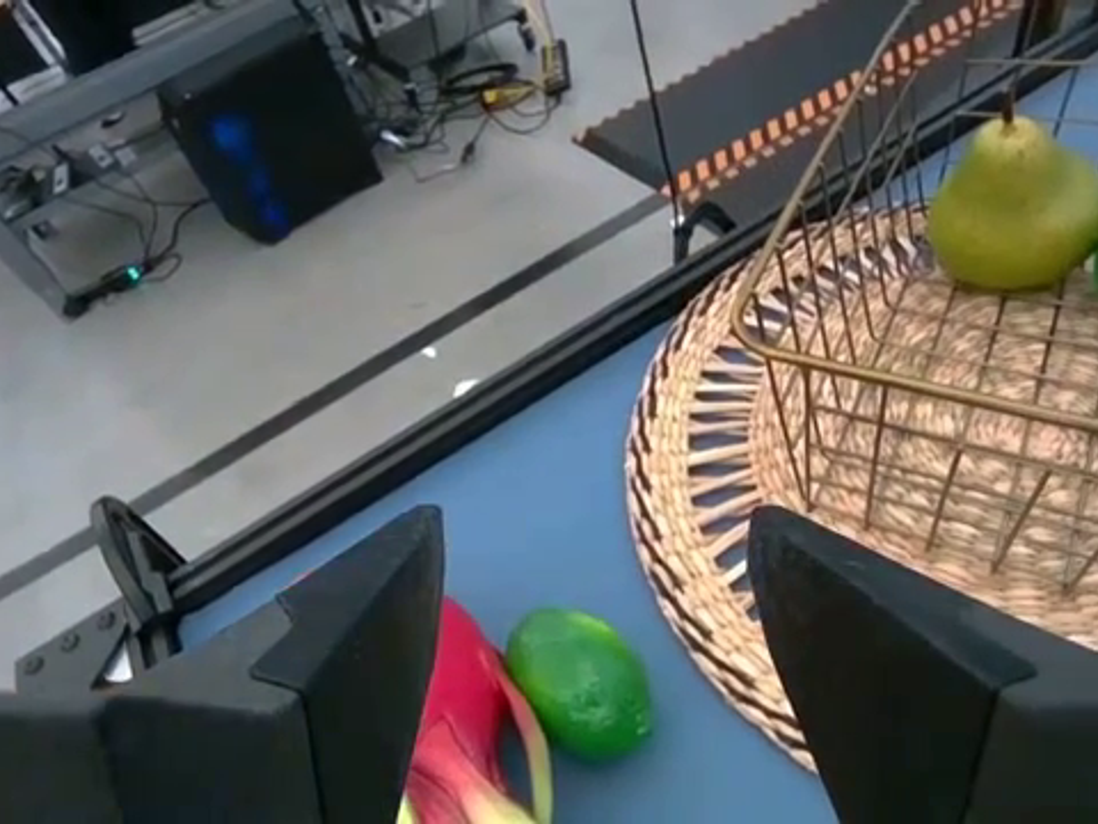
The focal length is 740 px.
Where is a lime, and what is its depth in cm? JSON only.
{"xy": [579, 683], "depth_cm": 28.9}
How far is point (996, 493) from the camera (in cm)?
32.8
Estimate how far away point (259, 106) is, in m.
2.176
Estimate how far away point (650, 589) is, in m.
0.351
